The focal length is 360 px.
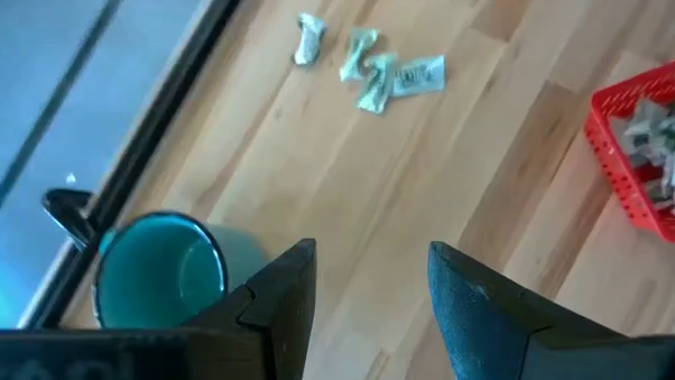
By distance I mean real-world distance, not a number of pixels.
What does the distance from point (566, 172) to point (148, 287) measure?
37.5 cm

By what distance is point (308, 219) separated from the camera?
0.348 m

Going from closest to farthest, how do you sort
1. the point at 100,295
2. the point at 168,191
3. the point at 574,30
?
1. the point at 100,295
2. the point at 574,30
3. the point at 168,191

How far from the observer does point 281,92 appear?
0.376 meters

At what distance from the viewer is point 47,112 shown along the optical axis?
161.1cm

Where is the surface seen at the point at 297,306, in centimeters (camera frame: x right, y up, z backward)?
(-0.9, -2.6, -7.9)

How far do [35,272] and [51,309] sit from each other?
4.815 feet

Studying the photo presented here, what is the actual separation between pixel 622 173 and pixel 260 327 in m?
0.292

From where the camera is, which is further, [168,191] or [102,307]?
[168,191]

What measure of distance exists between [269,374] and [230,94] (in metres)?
0.367

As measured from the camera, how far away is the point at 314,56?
369 millimetres

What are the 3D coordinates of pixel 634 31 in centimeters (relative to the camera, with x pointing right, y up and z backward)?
(25.8, 13.7, -31.0)

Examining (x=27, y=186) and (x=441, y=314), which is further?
(x=27, y=186)

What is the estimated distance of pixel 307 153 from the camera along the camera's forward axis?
0.359m

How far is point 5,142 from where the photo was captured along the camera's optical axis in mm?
1640

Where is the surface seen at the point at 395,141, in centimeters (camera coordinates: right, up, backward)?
(5.4, 4.5, -34.2)

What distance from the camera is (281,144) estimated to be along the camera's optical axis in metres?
0.367

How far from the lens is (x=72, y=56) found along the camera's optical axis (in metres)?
1.629

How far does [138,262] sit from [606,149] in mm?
381

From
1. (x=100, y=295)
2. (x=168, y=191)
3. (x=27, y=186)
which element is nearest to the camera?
(x=100, y=295)

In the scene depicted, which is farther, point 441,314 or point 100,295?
point 100,295

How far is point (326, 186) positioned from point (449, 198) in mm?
114

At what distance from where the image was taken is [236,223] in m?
0.364
